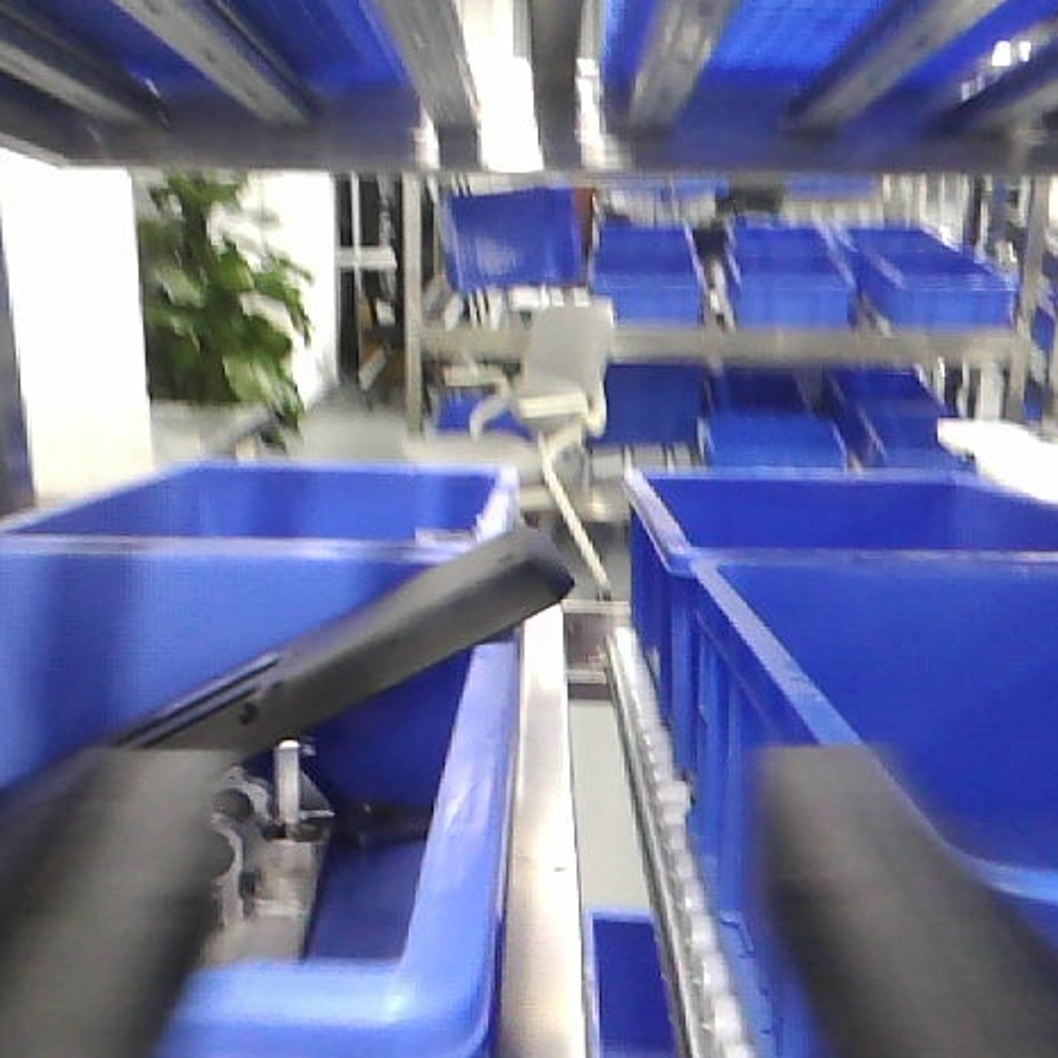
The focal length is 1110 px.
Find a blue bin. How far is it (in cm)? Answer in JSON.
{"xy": [362, 509], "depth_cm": 104.4}
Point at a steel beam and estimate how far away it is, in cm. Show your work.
Position in the image: (675, 39)
Opposite edges: (647, 43), (699, 70)
Size in the image = √((699 - 647)² + (70 - 43)²) = 59 px
Actual size ≈ 4.3 cm
Depth = focal length · actual size / size in the image = 1110 · 4.3 / 59 = 80.9 cm
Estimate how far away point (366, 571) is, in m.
0.662
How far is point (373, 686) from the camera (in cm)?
56.6
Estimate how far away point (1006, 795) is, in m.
0.757
